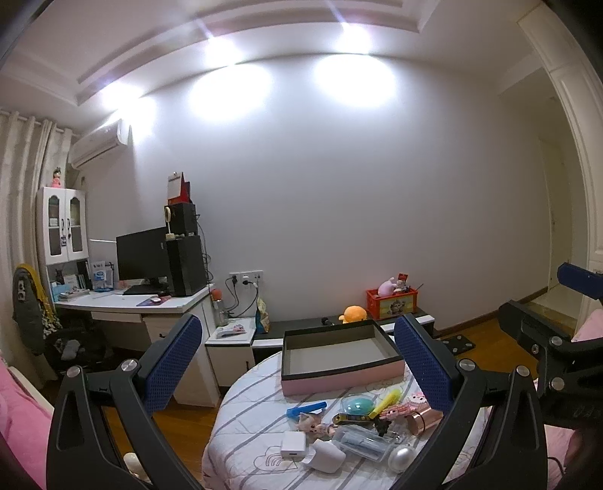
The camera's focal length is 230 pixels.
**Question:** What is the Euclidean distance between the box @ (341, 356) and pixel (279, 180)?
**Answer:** Measured point to point, the box @ (341, 356) and pixel (279, 180) are 4.2 ft apart.

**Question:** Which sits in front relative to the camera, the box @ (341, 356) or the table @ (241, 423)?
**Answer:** Between the table @ (241, 423) and the box @ (341, 356), the nearer to the camera turns out to be the table.

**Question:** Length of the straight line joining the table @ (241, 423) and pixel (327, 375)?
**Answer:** A string stretched from the table @ (241, 423) to pixel (327, 375) would measure 0.7 ft.

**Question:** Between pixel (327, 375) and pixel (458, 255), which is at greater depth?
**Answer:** Between pixel (327, 375) and pixel (458, 255), the greater distance from the camera belongs to pixel (458, 255).

